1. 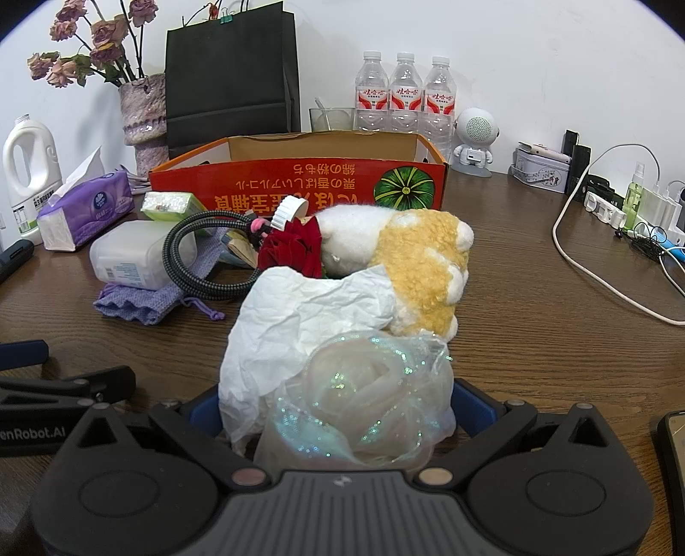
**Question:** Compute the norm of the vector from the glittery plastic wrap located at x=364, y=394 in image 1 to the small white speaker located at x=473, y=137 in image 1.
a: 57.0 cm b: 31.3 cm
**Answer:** a

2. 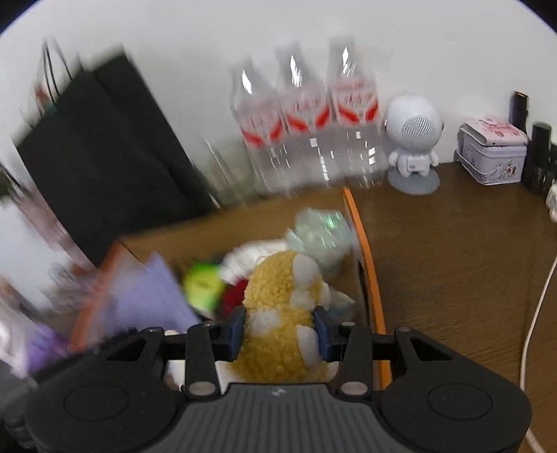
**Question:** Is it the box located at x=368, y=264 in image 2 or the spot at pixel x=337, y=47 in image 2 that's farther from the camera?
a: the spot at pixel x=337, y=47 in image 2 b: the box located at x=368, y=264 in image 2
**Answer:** a

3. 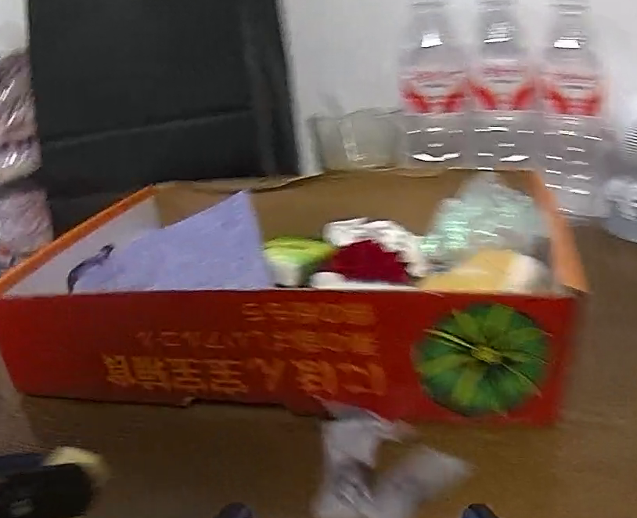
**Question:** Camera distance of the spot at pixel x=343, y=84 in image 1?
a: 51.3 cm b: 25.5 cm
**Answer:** a

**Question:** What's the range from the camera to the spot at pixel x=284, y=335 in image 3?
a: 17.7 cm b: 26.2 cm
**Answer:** b

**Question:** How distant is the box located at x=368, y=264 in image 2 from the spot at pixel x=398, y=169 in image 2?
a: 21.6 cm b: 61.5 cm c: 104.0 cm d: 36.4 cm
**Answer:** a

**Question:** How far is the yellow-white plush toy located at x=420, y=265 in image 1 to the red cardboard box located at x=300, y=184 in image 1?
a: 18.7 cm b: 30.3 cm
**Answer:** a

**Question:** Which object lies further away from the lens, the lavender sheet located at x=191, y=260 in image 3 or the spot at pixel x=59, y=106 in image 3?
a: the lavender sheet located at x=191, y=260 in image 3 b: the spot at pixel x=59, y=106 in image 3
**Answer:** b

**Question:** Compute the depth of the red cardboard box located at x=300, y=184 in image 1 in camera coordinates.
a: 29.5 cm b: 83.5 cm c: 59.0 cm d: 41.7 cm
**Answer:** a

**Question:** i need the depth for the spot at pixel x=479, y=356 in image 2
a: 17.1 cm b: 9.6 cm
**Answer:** a

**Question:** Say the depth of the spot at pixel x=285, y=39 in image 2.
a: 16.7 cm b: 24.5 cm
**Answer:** b

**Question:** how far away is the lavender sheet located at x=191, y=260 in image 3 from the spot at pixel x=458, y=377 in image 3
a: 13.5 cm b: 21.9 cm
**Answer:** b

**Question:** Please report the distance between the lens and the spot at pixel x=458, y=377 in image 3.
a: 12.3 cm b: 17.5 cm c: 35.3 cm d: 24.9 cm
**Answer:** d

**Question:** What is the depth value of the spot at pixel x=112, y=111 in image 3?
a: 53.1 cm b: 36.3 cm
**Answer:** a

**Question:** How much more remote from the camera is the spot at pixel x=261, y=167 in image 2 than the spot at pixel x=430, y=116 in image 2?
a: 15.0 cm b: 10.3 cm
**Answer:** b

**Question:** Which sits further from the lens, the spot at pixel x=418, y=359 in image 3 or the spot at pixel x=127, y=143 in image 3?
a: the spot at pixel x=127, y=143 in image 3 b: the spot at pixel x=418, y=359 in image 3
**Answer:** a

